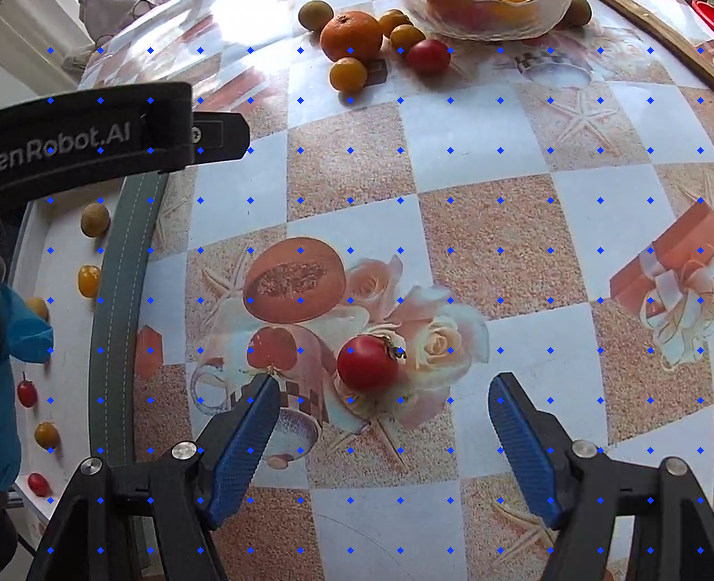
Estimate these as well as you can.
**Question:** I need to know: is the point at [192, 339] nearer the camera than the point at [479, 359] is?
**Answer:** Nope.

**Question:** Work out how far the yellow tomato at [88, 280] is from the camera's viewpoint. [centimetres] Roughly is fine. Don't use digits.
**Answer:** Nineteen centimetres.

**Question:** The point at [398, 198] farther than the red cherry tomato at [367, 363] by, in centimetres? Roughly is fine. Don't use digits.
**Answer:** Three centimetres.

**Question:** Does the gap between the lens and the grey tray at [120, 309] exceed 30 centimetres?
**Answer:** Nope.

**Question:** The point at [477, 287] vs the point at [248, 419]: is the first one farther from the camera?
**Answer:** Yep.

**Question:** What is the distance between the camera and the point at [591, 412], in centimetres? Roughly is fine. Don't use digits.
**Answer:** Eleven centimetres.

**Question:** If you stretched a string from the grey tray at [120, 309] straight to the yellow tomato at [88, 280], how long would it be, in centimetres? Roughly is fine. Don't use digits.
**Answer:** Five centimetres.

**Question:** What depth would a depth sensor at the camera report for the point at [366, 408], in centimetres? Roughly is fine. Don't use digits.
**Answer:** Fourteen centimetres.

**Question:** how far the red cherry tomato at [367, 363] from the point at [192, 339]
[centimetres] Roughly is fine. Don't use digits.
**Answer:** Ten centimetres.

